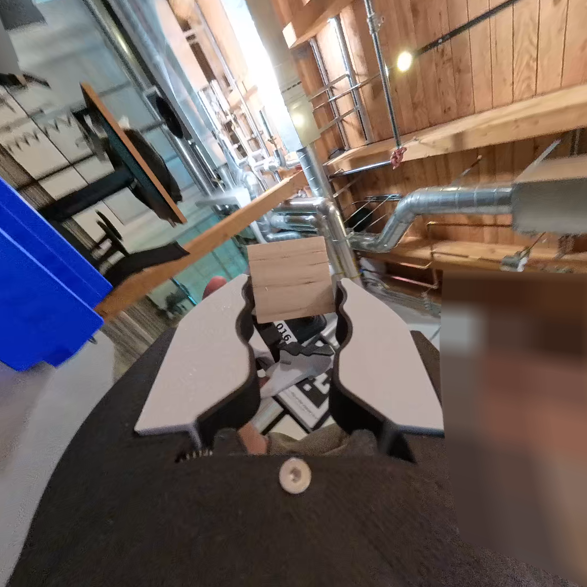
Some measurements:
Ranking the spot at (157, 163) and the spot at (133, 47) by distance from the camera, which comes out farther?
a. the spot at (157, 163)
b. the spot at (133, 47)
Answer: b.
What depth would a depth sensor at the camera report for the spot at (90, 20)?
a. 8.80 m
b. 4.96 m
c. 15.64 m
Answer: b.
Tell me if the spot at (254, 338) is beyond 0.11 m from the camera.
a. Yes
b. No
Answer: a.
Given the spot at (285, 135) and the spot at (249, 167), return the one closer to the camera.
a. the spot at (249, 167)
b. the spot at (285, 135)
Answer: b.
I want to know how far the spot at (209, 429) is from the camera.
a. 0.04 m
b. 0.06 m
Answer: b.
